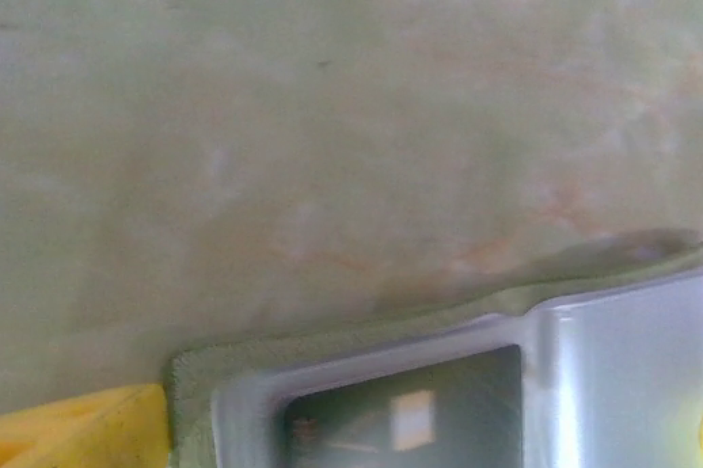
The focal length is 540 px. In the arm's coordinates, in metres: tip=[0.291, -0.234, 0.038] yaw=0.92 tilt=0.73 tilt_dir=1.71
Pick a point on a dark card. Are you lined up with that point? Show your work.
Dark card: at (409, 455)
Where the gripper would land if it went straight down: (390, 356)
Offset right in the picture ≈ 0.006 m
Offset up in the picture ≈ -0.022 m
Picture right, in the arm's axes = (cos(yaw), sin(yaw)) = (cos(0.92), sin(0.92)) = (0.606, 0.796)
Picture up, in the arm's axes = (-sin(yaw), cos(yaw)) = (-0.796, 0.606)
Move = offset right × picture right + offset up × picture up = 0.006 × (0.606, 0.796) + (-0.022) × (-0.796, 0.606) = (0.021, -0.009) m
New position = tip + move = (0.291, -0.234) + (0.021, -0.009) = (0.312, -0.243) m
Length of the move = √(0.021² + (-0.009)²) = 0.023 m
Lined up (within 0.02 m)? 0.023 ≥ 0.02, so no
